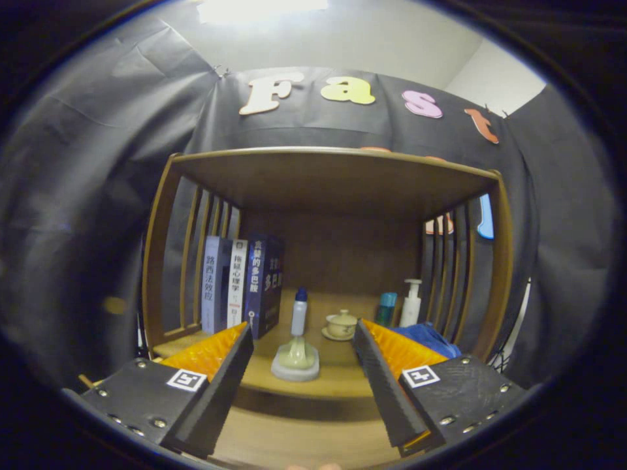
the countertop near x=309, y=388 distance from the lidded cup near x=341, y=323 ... 21.8 cm.
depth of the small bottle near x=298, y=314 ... 46.4 cm.
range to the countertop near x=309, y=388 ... 23.5 cm.
